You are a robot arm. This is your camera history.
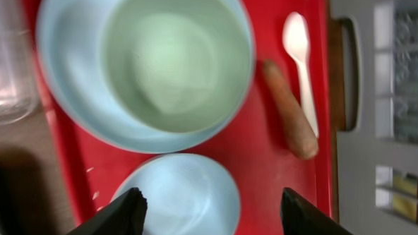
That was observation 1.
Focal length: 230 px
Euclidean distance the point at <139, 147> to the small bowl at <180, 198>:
7.5 centimeters
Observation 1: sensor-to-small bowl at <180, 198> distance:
24.5 centimeters
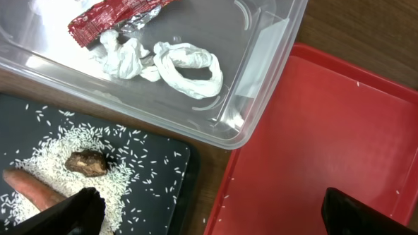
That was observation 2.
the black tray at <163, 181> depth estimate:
29.7 centimeters
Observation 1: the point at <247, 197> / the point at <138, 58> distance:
20.0 centimeters
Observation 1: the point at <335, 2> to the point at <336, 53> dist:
6.4 centimeters
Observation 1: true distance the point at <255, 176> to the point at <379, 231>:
18.2 centimeters
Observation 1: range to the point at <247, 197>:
27.9 centimeters
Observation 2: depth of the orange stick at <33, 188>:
26.2 centimeters
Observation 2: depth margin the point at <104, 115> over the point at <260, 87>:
7.9 centimeters
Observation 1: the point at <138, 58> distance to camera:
21.8 centimeters
